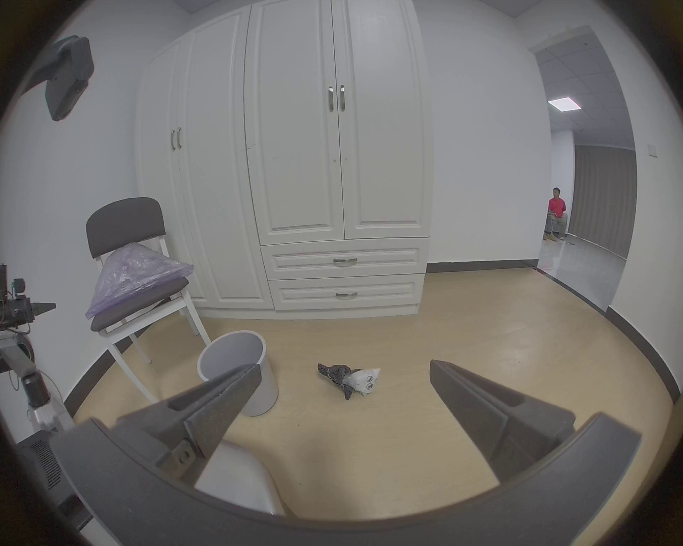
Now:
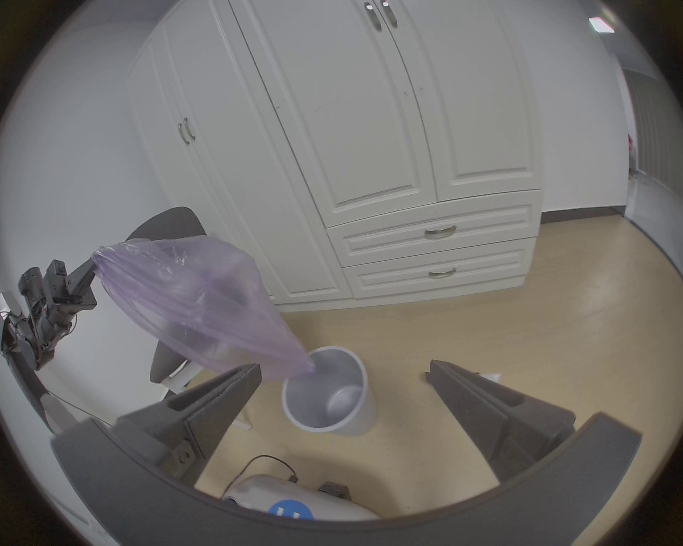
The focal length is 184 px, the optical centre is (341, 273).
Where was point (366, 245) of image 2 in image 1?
[289, 264]
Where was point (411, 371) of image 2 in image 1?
[310, 369]
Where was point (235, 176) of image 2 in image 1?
[202, 188]
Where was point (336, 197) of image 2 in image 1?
[272, 223]
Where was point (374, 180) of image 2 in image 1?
[301, 216]
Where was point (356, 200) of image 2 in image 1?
[286, 228]
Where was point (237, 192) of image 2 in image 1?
[200, 201]
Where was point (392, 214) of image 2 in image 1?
[310, 243]
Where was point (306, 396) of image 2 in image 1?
[218, 373]
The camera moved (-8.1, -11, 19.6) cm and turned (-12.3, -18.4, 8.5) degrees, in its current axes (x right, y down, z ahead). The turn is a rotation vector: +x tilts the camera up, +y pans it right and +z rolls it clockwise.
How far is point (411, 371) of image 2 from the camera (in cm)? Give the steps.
In image 1: (310, 369)
Lens distortion: too large to triangulate
Depth ~ 57.9 cm
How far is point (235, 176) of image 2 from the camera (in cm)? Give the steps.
In image 1: (202, 188)
Lens distortion: too large to triangulate
Depth ~ 60.0 cm
